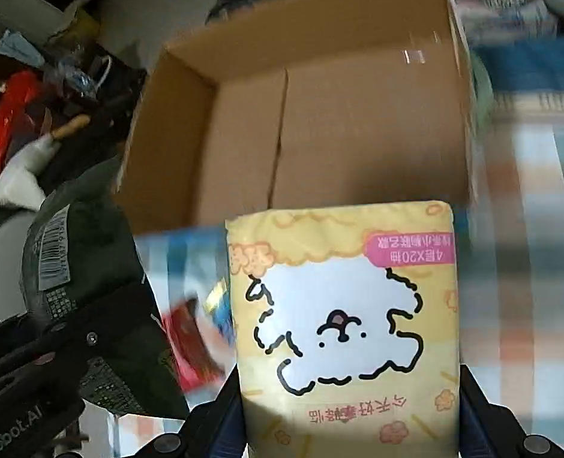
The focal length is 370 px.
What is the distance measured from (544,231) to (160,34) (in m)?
2.490

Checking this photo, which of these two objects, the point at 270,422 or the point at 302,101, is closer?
the point at 270,422

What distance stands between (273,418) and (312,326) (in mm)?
26

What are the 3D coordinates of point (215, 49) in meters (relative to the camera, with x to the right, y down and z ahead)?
(-0.095, -0.235, 0.443)

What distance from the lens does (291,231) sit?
0.092 meters

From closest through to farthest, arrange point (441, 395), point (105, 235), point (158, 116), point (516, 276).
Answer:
point (441, 395)
point (105, 235)
point (516, 276)
point (158, 116)

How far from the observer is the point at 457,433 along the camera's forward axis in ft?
0.258

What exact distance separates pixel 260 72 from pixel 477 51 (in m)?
0.270

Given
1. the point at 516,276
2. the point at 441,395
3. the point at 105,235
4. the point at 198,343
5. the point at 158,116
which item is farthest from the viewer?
the point at 158,116

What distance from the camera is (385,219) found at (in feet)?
0.286

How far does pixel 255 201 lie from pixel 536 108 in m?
0.306

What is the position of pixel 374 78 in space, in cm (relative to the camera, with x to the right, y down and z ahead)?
(9.4, -16.9, 37.8)

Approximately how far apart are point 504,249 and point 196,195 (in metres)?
0.350

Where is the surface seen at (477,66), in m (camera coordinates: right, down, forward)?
(0.195, -0.180, 0.325)

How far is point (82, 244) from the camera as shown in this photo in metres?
0.141

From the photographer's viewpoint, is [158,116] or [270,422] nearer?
[270,422]

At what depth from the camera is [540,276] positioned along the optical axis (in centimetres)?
24.8

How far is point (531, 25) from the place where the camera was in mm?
727

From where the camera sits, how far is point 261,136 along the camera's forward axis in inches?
16.88

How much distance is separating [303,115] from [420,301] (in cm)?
35.6

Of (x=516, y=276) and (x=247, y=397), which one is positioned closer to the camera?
(x=247, y=397)

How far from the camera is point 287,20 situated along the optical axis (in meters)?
0.386

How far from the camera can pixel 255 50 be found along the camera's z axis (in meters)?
0.441
